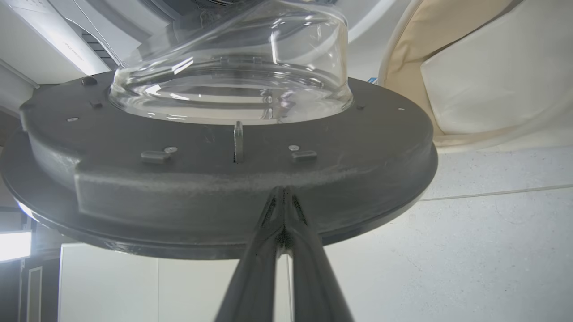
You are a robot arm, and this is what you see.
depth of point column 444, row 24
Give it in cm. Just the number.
35
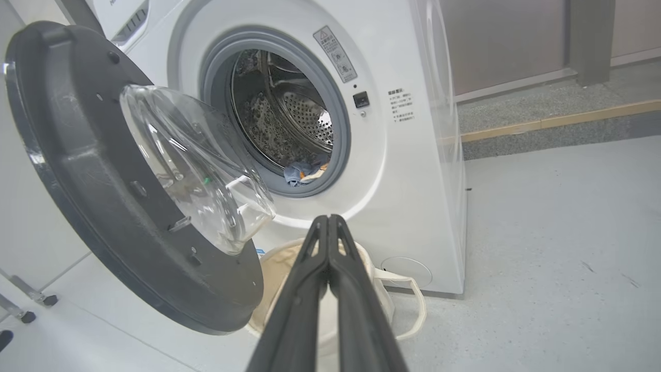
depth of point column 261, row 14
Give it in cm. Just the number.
39
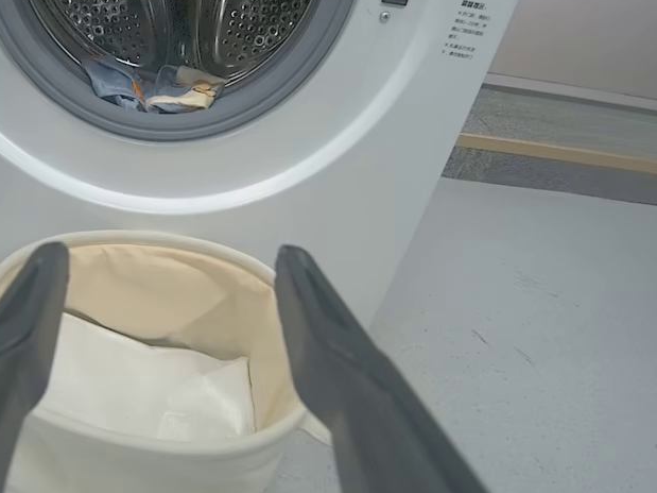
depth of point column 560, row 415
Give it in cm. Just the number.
83
